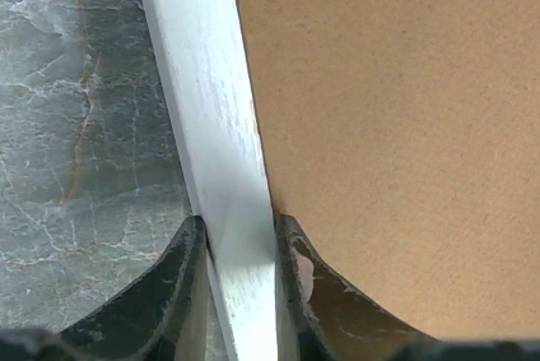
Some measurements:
Which way to the thin brown backing board @ (x=512, y=7) from the tool tip, left or right?
Answer:
Going by the photo, right.
How much further along its pointing direction must the tool tip go to reach the level of the thin brown backing board @ (x=512, y=7)? (Unit: inches) Roughly is fine.
Answer:
Approx. 2 inches.
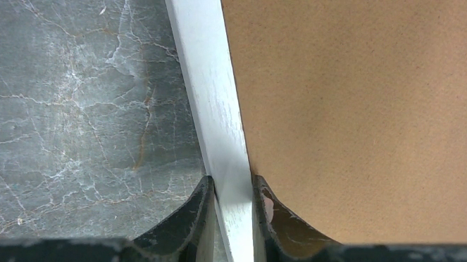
Which way to the thin brown backing board @ (x=383, y=60) from the tool tip, left or right?
Answer:
Going by the photo, right.
How much further along its pointing direction must the tool tip go to reach the level of the thin brown backing board @ (x=383, y=60)? (Unit: inches) Roughly is fine.
Answer:
Approx. 2 inches.
